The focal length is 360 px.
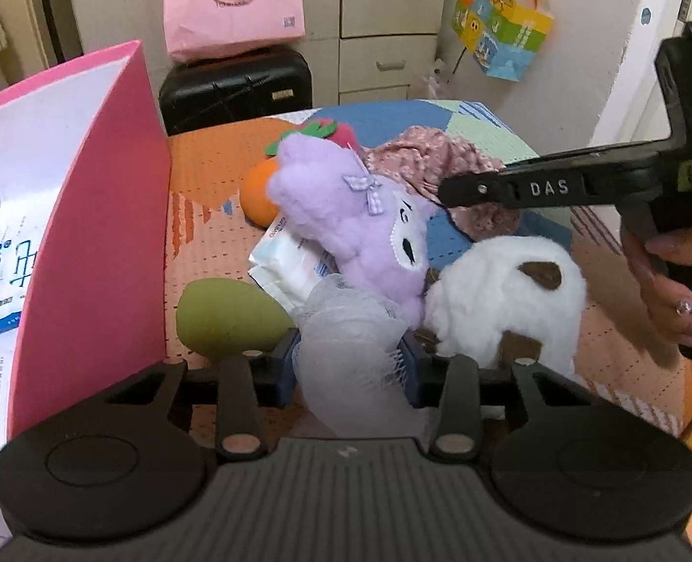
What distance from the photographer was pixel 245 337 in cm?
15.9

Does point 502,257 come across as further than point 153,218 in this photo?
No

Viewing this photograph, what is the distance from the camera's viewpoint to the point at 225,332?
0.157m

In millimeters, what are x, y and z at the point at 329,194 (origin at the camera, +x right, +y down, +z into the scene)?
(-7, -36, 149)

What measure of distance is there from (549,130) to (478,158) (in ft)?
2.207

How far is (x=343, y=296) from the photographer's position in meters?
0.157

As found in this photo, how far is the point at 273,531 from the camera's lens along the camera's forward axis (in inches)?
1.60

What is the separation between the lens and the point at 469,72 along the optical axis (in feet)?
2.981

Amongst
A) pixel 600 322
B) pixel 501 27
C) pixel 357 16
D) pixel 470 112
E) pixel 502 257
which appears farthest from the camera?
pixel 357 16

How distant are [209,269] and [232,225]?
37mm

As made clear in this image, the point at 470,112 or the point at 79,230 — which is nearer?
the point at 79,230

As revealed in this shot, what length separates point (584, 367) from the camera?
6.99 inches

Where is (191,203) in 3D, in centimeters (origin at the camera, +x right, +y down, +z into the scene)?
(-11.1, -5.4, 24.1)

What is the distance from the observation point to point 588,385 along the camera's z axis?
0.558 ft

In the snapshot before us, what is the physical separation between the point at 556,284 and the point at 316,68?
102.2 cm

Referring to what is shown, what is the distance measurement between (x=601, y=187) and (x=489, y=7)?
30.09 inches

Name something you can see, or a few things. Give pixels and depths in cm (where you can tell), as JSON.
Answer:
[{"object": "pink box", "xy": [97, 225], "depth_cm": 11.3}, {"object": "mesh puff", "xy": [341, 337]}]

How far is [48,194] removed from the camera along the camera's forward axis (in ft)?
0.765
